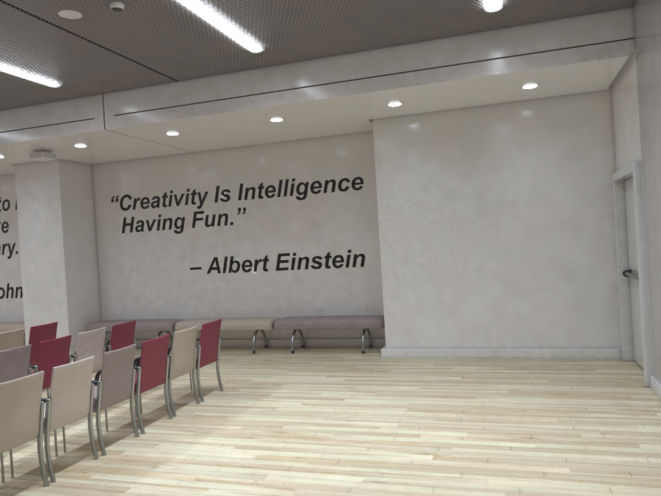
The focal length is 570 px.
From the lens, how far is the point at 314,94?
7.07 m

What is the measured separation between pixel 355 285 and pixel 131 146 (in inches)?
171

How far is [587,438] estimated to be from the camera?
470cm

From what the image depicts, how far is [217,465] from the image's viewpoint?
4.58 meters

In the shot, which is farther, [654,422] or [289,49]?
[289,49]

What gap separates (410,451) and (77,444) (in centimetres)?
306

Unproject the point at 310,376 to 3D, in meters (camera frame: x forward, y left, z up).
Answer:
(7.51, 0.27, -1.67)

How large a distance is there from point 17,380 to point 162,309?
6.56 meters

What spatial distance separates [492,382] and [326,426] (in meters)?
2.31

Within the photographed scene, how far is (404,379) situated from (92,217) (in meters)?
7.04

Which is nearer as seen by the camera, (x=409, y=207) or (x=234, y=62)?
(x=234, y=62)

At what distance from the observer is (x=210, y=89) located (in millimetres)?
7501

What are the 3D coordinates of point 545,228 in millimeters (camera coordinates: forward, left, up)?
(7742, -2903, 273)

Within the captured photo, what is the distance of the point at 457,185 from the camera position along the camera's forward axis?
318 inches

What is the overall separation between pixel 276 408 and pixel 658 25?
5162mm

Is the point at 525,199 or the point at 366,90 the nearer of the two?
the point at 366,90

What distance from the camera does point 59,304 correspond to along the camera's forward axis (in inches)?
403

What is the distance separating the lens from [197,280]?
1034cm

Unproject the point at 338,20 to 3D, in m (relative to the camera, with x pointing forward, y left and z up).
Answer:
(5.89, -0.08, 2.34)

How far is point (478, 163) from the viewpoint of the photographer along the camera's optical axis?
7.98 meters

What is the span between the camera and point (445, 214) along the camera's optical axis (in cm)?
813

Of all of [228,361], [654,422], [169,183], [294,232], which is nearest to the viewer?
[654,422]

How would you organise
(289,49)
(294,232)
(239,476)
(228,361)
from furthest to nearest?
(294,232) > (228,361) > (289,49) > (239,476)
